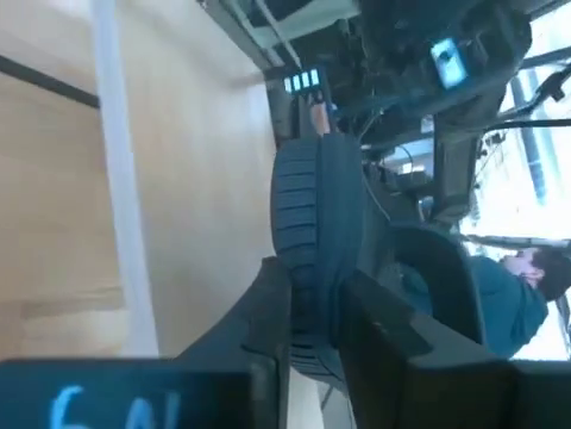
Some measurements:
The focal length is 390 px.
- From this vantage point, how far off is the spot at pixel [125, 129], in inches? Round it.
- 6 in.
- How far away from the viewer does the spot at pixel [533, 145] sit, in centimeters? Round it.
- 380 cm.
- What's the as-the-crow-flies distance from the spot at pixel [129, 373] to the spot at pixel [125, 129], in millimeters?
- 128 mm.
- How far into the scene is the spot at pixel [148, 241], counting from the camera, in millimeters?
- 141 mm.
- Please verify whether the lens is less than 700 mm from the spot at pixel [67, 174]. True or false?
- True.
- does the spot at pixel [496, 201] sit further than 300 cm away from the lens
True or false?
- True.
